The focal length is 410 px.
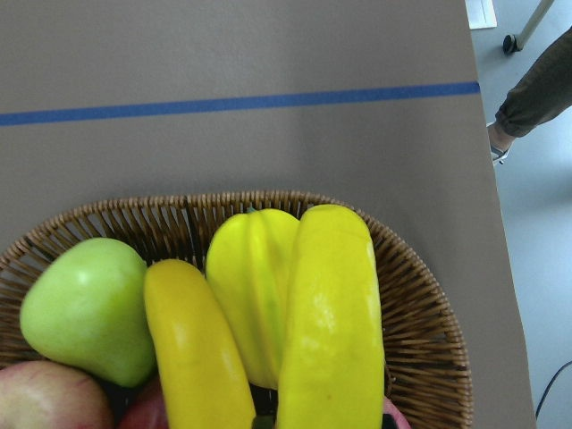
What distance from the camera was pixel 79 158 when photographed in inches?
11.87

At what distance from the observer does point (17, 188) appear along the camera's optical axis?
298mm

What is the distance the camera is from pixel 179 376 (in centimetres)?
18.3

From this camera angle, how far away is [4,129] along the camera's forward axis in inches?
12.06

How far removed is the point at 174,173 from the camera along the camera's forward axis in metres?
0.298

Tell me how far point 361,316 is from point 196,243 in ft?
0.538

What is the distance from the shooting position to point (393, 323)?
26.4cm

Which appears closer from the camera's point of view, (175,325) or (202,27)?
(175,325)

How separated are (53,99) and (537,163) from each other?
134.0cm

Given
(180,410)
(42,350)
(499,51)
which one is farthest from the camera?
(499,51)

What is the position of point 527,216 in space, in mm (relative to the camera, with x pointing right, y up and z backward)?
(721, -11, -1230)

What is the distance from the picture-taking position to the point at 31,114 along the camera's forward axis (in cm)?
30.8

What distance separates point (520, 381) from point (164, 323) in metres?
0.235

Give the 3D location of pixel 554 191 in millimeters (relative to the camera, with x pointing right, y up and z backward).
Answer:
(810, 64, -1242)

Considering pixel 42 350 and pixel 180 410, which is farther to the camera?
pixel 42 350

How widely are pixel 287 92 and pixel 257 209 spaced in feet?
0.340

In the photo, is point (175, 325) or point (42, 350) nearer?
point (175, 325)

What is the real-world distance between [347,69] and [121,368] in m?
0.252

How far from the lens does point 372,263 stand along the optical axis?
0.513ft

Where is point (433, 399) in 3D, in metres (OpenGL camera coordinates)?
(0.087, -0.110, -0.242)

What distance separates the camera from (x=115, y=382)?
9.32 inches

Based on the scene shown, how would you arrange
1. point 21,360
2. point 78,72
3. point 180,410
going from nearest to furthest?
point 180,410, point 21,360, point 78,72

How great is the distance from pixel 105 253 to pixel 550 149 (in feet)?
4.594
